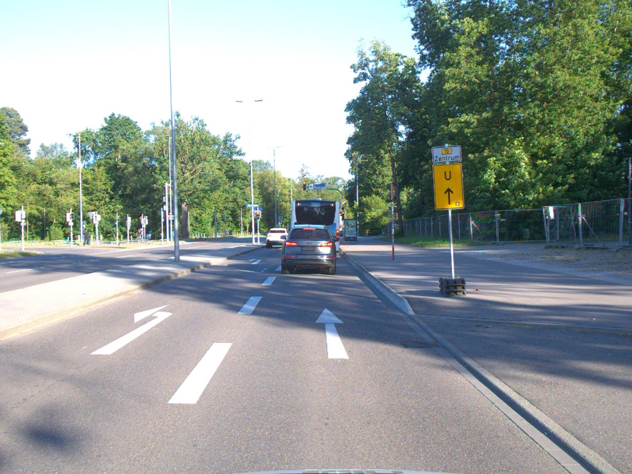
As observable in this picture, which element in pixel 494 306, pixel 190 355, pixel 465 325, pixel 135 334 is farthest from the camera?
pixel 494 306

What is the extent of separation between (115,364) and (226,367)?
1.26 metres

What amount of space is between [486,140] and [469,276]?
102ft

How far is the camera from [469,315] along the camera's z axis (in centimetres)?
1094

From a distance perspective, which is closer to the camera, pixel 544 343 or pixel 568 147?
pixel 544 343

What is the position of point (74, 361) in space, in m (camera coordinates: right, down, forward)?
(-2.74, 1.35, 7.28)

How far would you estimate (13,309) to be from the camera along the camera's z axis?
11.0 m

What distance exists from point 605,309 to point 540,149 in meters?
34.5

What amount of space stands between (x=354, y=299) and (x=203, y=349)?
6.45 meters

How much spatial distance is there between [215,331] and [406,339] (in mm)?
2846

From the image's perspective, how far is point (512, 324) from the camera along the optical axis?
32.3 feet

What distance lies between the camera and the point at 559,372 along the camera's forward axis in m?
6.75

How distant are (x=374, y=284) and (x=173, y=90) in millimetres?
13248

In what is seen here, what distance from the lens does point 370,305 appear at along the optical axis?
516 inches

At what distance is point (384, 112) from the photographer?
65799 millimetres

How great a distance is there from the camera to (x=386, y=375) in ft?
22.4

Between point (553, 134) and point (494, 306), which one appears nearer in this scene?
point (494, 306)

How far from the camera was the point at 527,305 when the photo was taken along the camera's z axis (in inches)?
447

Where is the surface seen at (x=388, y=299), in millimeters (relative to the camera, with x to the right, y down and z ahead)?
(1600, 1310, 14079)

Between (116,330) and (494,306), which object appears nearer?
(116,330)

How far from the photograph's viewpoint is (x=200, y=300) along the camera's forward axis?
44.6 ft

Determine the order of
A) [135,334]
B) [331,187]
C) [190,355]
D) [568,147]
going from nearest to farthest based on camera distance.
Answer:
[190,355] → [135,334] → [568,147] → [331,187]

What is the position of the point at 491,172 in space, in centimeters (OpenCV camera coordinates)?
(1152, -406, 4164)
